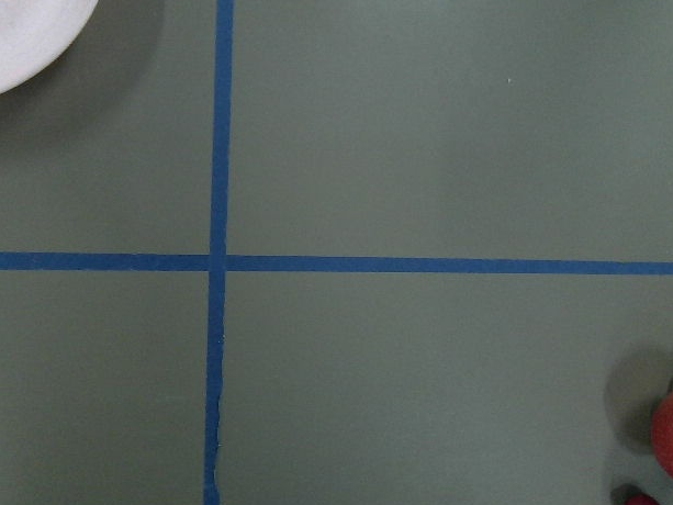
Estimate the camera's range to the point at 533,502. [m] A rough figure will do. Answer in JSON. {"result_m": 0.39}
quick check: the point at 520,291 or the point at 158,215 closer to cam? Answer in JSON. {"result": "point at 158,215"}
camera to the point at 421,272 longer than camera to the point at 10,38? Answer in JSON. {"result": true}
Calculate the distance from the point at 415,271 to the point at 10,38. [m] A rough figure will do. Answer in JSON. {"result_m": 0.28}
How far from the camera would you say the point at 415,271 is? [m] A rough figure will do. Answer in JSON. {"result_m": 0.35}
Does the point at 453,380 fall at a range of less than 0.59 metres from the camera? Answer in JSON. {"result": true}
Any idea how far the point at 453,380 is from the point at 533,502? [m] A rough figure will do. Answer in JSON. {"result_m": 0.12}
